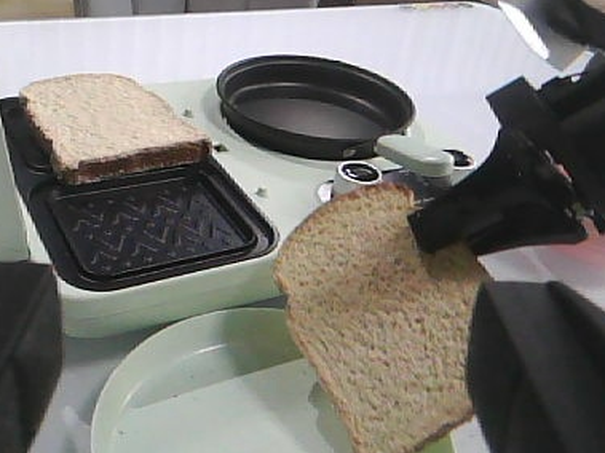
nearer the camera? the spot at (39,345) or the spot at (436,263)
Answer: spot at (39,345)
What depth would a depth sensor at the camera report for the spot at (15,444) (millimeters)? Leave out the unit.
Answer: 87
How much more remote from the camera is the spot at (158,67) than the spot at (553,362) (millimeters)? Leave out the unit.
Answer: 731
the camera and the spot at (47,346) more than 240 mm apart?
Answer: no
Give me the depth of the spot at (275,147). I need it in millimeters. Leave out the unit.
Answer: 579
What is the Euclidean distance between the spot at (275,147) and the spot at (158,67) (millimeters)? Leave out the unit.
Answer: 302
